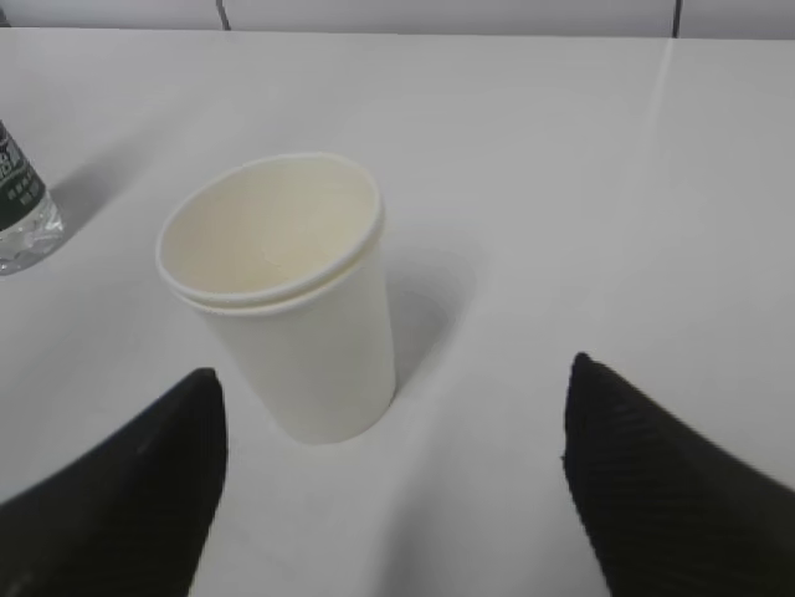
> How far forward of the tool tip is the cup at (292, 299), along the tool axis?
5.3 centimeters
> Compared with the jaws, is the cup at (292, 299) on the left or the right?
left
